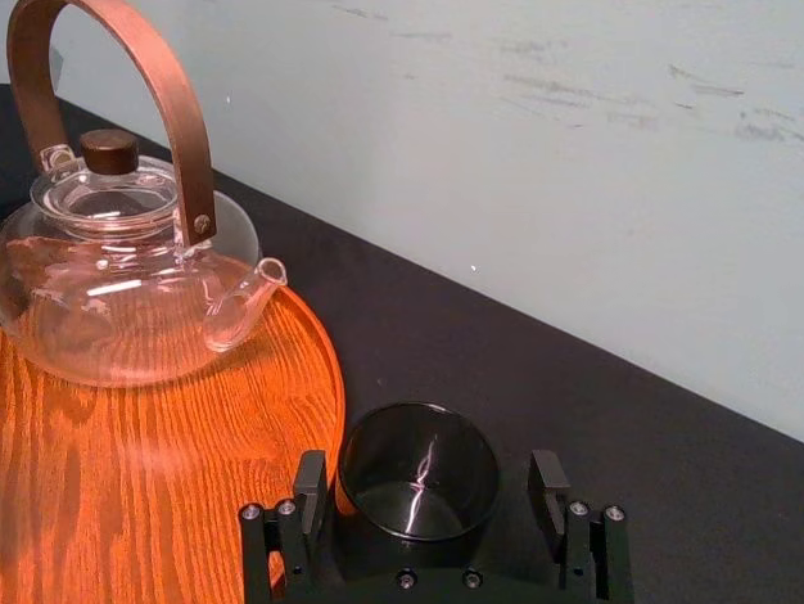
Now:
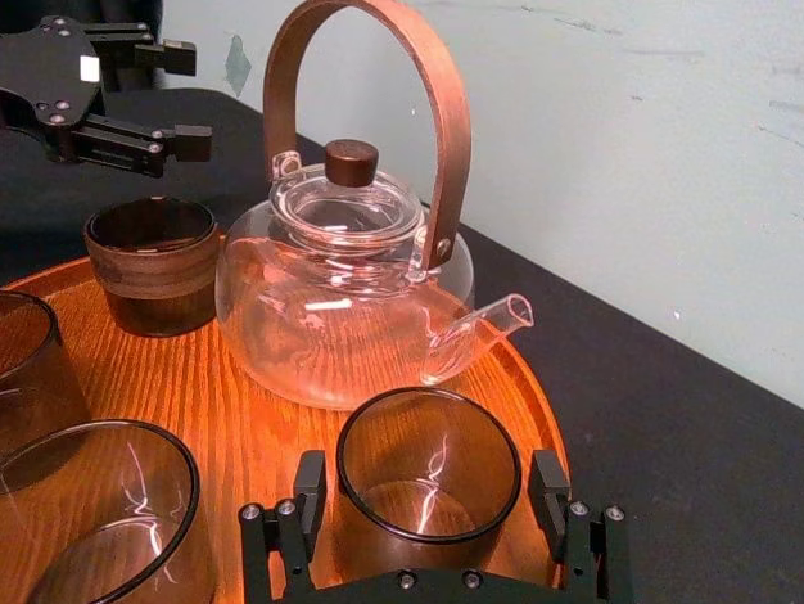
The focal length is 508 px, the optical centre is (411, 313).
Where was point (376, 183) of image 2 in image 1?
[142, 168]
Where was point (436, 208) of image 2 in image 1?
[182, 188]
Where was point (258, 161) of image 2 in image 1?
hidden
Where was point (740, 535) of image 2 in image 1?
[498, 441]
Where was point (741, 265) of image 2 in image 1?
[511, 218]
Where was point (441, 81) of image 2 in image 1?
[157, 71]
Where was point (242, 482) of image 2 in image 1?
[29, 466]
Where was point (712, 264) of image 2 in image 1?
[490, 219]
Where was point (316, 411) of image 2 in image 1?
[115, 391]
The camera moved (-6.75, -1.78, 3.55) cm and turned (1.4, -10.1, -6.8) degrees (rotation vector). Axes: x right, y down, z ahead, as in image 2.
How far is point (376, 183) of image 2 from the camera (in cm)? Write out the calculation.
Same point in image 1: (142, 168)
Lens distortion: small
With the camera's turn undone = (142, 168) rotated by (-1.4, 10.1, 6.8) degrees = (265, 167)
Disparity in x = 265 - 376 = -111 px
Pixels from centre = 265 - 411 = -146 px
Depth = (focal length · move right - pixels from centre · move ahead) / disparity = (508 · (-6.75) - (-146) · 3.55) / (-111) = (-3429 - (-518.3)) / (-111) = -2910.7 / (-111) = 26.2 cm
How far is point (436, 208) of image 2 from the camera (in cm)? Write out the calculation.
Same point in image 1: (182, 188)
Lens distortion: small
With the camera's turn undone = (182, 188) rotated by (-1.4, 10.1, 6.8) degrees = (298, 188)
Disparity in x = 298 - 436 = -138 px
Pixels from centre = 298 - 411 = -113 px
Depth = (focal length · move right - pixels from centre · move ahead) / disparity = (508 · (-6.75) - (-113) · 3.55) / (-138) = (-3429 - (-401.15)) / (-138) = -3027.85 / (-138) = 21.9 cm
